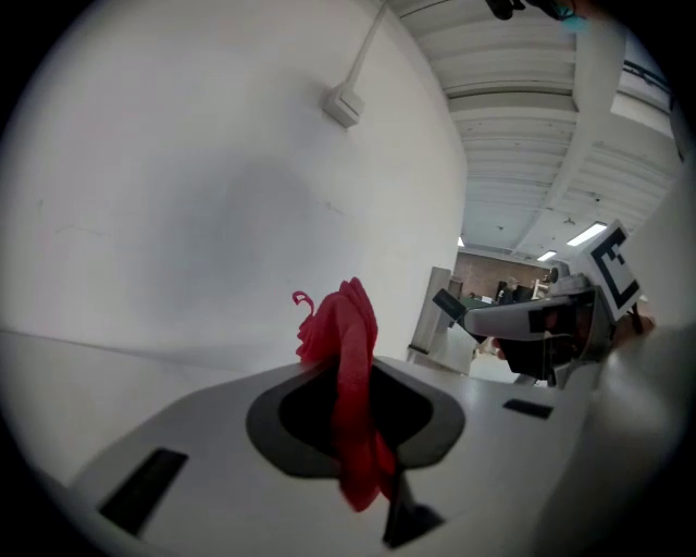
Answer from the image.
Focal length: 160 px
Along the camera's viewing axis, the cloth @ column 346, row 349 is 0.088 meters out.
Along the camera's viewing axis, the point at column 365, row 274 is 0.523 meters out.
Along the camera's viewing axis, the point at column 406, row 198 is 0.604 meters out.
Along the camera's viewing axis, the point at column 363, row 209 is 0.448 meters out.
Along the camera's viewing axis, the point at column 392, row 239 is 0.592 meters out.
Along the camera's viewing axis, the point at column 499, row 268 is 3.994 meters out.
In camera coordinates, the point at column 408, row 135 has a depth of 0.523 meters.
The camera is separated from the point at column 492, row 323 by 0.122 meters.
